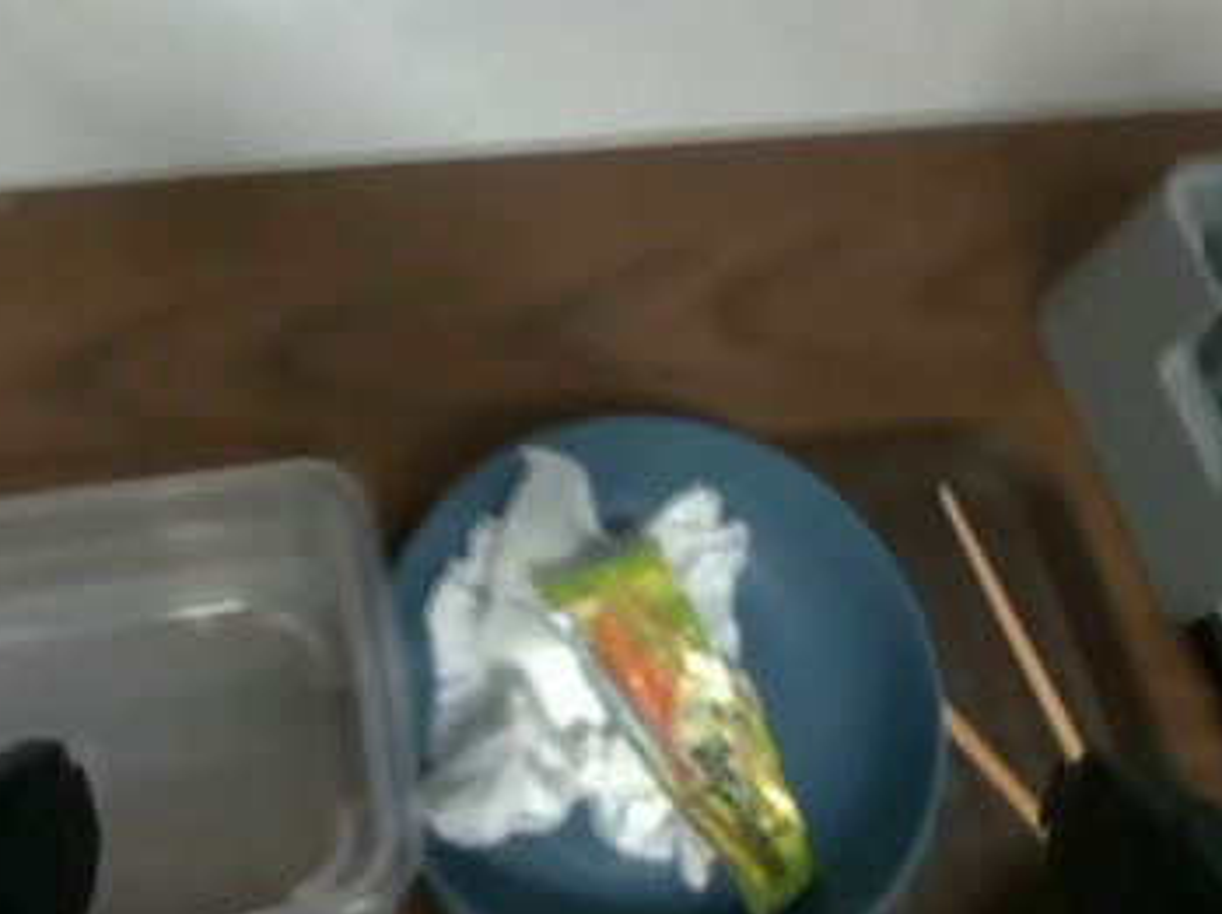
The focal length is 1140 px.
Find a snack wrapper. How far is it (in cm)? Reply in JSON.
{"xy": [681, 695], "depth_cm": 41.0}
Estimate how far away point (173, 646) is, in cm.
40.9
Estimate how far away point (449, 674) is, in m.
0.401
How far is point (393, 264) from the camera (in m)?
0.515
